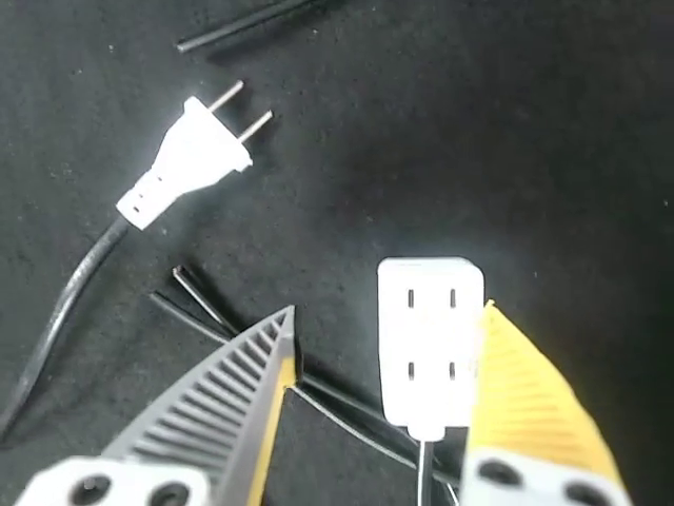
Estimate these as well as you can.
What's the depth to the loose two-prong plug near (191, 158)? It's roughly 5.4 inches from the lens.
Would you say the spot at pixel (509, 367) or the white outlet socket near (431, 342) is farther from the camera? The white outlet socket near (431, 342) lies farther out.
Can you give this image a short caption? A gripper reaching toward a white outlet block near an unplugged two-prong plug.
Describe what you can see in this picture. A white two-prong plug on a dark cord and a white outlet block lie on a dark surface among loose black wires, with my gray and yellow gripper fingers in the foreground.
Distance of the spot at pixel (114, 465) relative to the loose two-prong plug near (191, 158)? Approximately 3.4 inches.
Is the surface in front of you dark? Yes, the surface is dark.
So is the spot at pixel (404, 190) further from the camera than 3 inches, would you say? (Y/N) Y
